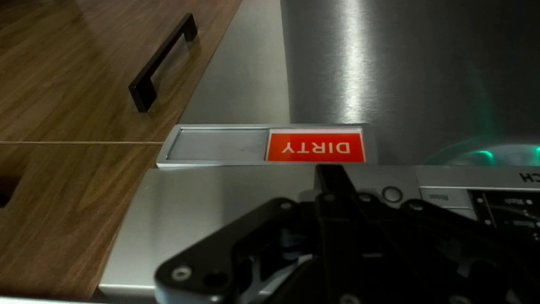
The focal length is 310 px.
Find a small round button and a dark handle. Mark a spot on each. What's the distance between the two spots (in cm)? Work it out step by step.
Small round button: pixel (392, 194), depth ≈ 20.6 cm
Dark handle: pixel (163, 52), depth ≈ 40.4 cm
Offset across the image ≈ 27.3 cm
Depth offset = 40.4 - 20.6 = 19.8 cm
Straight-line distance = √(offset across the image² + depth offset²) = √(27.3² + 19.8²) = 33.7 cm
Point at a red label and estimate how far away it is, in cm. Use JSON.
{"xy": [316, 146], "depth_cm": 25.7}
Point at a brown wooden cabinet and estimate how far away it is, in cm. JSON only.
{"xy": [85, 76], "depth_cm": 43.9}
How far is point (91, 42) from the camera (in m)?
0.530
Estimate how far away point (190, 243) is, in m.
0.198
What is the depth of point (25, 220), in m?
0.256
